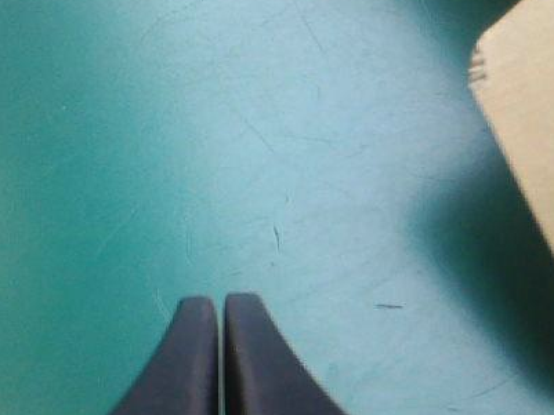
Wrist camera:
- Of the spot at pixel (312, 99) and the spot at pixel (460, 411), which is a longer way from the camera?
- Between the spot at pixel (312, 99) and the spot at pixel (460, 411), the object deeper in the scene is the spot at pixel (312, 99).
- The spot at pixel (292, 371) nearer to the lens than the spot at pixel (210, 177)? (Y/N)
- Y
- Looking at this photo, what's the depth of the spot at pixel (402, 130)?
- The depth at the spot at pixel (402, 130) is 29.3 cm.
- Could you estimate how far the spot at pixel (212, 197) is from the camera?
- The spot at pixel (212, 197) has a depth from the camera of 28.4 cm.
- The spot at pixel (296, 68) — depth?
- The range from the camera to the spot at pixel (296, 68) is 30.5 cm.
